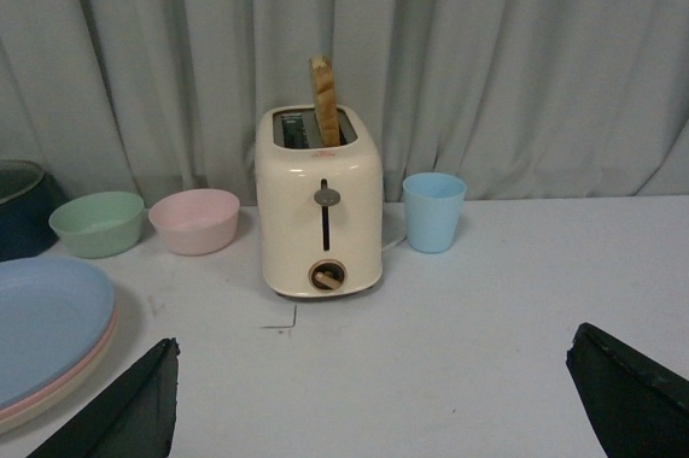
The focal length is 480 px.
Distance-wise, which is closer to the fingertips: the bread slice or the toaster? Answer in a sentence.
Given the bread slice and the toaster, the closer one to the gripper is the toaster.
